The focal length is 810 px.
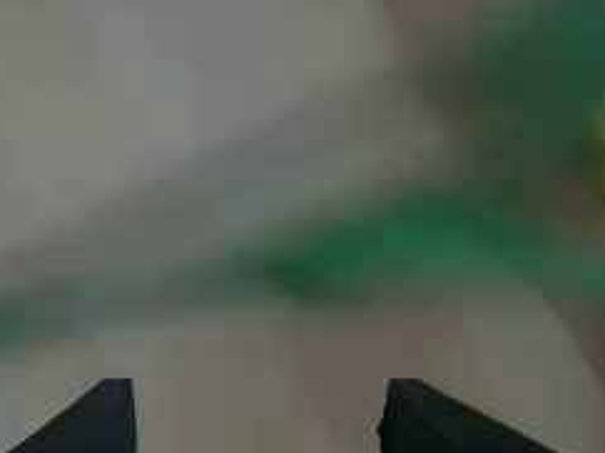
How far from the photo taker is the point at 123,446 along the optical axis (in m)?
0.084

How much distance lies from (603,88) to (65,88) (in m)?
0.145

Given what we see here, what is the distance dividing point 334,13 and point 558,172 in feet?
0.242

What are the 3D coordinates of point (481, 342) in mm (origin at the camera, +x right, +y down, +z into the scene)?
(46, 31, 218)

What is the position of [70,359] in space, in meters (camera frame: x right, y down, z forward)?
(-0.061, 0.035, 0.206)

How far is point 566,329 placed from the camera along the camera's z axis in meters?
0.221

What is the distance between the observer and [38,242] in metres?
0.210

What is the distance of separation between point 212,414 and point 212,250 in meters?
0.043

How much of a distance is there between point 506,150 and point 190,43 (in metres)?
0.090

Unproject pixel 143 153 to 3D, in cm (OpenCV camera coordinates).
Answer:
(-4.4, -2.0, 21.6)

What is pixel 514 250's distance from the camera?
0.728 feet

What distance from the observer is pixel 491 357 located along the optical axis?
0.714ft

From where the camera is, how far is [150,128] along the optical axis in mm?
217

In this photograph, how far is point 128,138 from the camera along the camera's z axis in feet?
0.710

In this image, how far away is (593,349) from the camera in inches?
8.68

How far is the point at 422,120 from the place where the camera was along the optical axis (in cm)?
22.5

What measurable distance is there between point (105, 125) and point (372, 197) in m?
0.074

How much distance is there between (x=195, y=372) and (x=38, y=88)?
0.088 meters
